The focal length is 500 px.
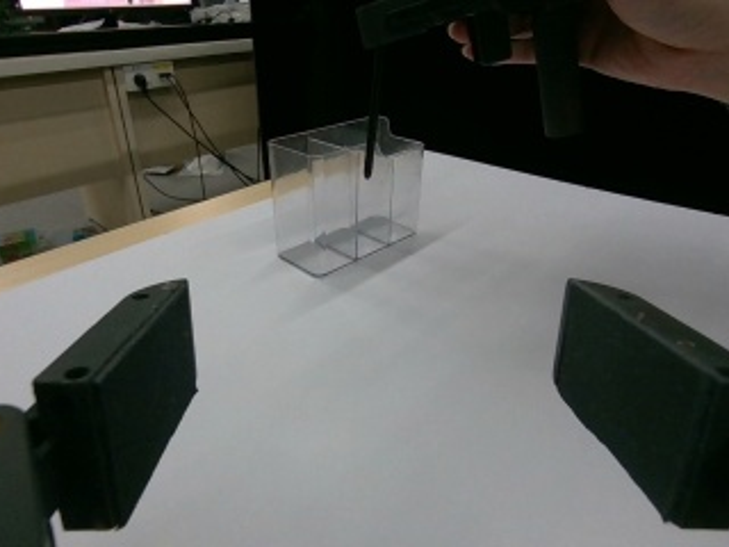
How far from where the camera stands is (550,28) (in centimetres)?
29.5

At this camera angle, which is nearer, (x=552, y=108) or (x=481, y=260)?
(x=552, y=108)

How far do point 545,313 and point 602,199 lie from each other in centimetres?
25.8

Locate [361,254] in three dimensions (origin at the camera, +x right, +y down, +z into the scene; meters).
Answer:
(-0.004, -0.017, 0.429)

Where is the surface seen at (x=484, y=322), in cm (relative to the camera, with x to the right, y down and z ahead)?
(8.4, 3.5, 35.4)

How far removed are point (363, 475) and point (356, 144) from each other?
0.292 metres

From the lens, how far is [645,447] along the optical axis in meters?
0.081

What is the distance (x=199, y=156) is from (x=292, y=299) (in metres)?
1.427

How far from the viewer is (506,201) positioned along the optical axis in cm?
55.1

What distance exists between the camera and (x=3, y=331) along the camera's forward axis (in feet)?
1.081

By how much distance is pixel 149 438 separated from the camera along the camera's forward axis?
77 mm

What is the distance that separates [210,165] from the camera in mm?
1811

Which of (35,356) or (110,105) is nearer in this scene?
(35,356)

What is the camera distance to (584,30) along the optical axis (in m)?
0.303

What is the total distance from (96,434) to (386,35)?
287 mm

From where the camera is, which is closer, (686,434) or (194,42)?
(686,434)

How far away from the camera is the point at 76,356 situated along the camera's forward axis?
6.8cm

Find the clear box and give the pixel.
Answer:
(347, 194)
